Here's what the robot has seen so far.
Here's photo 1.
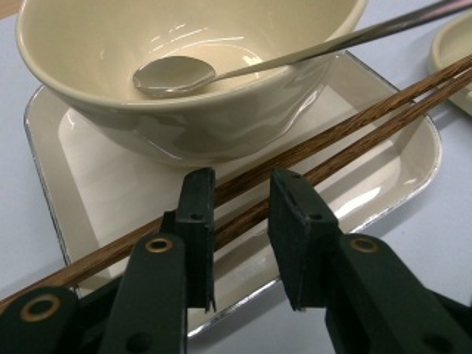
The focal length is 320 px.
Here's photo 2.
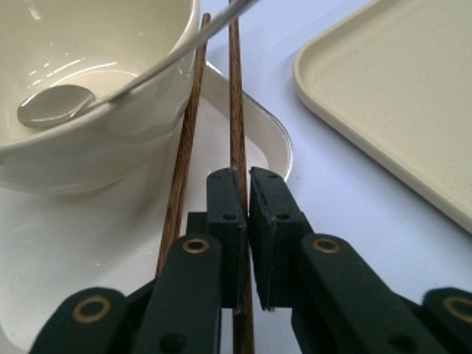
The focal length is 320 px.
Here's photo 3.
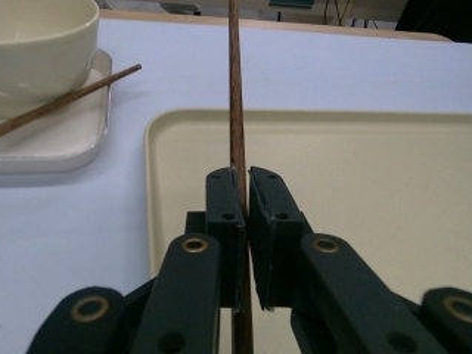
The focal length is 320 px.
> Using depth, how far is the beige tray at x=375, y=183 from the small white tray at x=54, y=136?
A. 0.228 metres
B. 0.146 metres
A
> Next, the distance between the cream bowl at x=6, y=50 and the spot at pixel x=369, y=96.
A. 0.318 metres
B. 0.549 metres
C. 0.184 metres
A
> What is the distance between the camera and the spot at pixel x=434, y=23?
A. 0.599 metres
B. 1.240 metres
B
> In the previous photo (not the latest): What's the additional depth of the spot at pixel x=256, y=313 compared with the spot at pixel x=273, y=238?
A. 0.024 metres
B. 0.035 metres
B
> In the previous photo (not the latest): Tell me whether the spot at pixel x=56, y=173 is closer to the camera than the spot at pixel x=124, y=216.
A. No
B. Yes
B
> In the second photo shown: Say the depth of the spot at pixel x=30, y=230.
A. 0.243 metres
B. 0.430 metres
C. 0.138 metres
C
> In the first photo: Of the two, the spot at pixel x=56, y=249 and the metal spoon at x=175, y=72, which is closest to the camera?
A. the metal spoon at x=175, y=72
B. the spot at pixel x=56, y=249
B
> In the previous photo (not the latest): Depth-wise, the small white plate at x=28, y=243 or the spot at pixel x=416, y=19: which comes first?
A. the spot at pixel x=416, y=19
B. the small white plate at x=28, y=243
B
